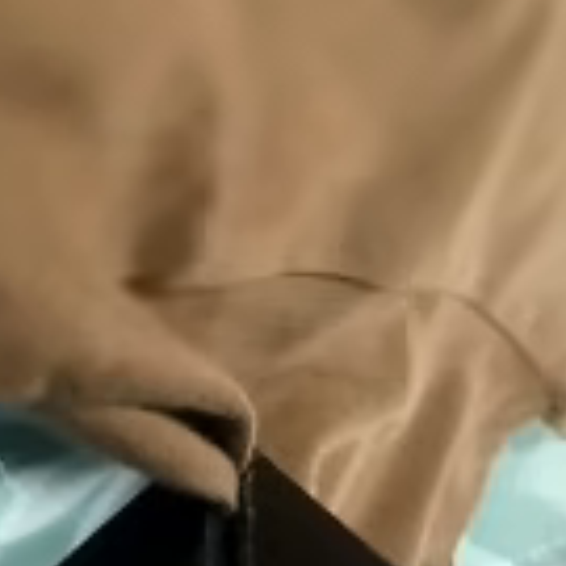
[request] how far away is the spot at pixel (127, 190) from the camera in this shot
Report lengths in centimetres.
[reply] 14.4
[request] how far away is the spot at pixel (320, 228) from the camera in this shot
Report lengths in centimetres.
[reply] 18.1
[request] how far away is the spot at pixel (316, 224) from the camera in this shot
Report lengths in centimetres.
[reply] 18.0
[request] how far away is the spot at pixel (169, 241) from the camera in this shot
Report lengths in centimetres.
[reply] 15.3
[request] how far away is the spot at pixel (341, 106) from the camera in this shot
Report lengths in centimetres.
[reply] 17.0
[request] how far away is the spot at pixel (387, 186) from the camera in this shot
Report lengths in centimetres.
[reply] 18.9
